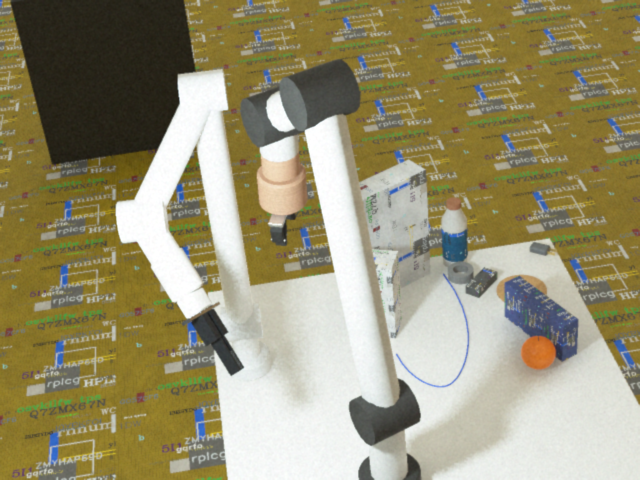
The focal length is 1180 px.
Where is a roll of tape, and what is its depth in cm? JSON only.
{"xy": [460, 268], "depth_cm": 249.7}
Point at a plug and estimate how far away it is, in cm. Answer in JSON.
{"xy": [541, 249], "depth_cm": 251.6}
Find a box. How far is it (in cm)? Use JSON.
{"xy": [481, 282], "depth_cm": 243.2}
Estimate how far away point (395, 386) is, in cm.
189.2
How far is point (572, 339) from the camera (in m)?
2.23
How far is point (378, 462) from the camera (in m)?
1.96
